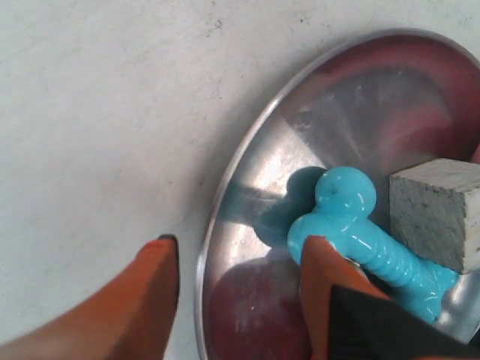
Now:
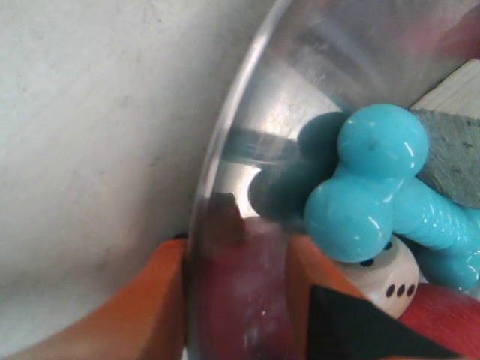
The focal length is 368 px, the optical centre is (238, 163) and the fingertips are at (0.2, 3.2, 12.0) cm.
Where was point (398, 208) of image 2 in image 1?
[353, 238]
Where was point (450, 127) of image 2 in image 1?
[414, 191]
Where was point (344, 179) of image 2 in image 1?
[315, 213]
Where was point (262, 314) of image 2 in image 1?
[251, 309]
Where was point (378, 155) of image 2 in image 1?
[338, 198]
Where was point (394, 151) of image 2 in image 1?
[351, 197]
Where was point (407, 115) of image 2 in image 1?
[363, 175]
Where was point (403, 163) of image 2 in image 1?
[356, 206]
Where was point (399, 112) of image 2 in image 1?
[358, 173]
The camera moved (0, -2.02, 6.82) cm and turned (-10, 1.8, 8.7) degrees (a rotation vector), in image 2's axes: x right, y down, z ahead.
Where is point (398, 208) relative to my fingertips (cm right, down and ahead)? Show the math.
In image 1: (353, 238)
Lens distortion: small
Without the rotation = (353, 238) rotated by (10, -1.8, -8.7) degrees = (344, 156)
Parallax in x = 344 - 398 = -54 px
Pixels from centre = 344 - 238 = 106 px
Depth = (focal length × move right - pixels from centre × move ahead) / parallax = (368 × 0 - 106 × 6.82) / (-54) = (0 - 722.92) / (-54) = -722.92 / (-54) = 13.4 cm
Right of the camera = (x - centre x) × depth / focal length = (398 - 238) × 13.4 / 368 = 5.8 cm
Down from the camera = (y - centre y) × depth / focal length = (208 - 163) × 13.4 / 368 = 1.6 cm
From the fingertips = (right, down, depth) - fingertips = (5.8, 1.6, 13.4) - (0.2, 3.2, 12.0) = (5.6, -1.6, 1.4) cm
Between the fingers? no
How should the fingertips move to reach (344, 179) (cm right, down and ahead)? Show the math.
In image 1: (315, 213)
Lens distortion: small
Without the rotation = (315, 213) rotated by (10, -1.8, -8.7) degrees = (304, 137)
Parallax in y = 137 - 179 = -42 px
Pixels from centre = 137 - 163 = -26 px
Depth = (focal length × move down - pixels from centre × move ahead) / parallax = (368 × (-2.02) - (-26) × 6.82) / (-42) = (-743.36 - (-177.32)) / (-42) = -566.04 / (-42) = 13.5 cm
Right of the camera = (x - centre x) × depth / focal length = (344 - 238) × 13.5 / 368 = 3.9 cm
Down from the camera = (y - centre y) × depth / focal length = (179 - 163) × 13.5 / 368 = 0.6 cm
From the fingertips = (right, down, depth) - fingertips = (3.9, 0.6, 13.5) - (0.2, 3.2, 12.0) = (3.7, -2.6, 1.5) cm
Between the fingers? no
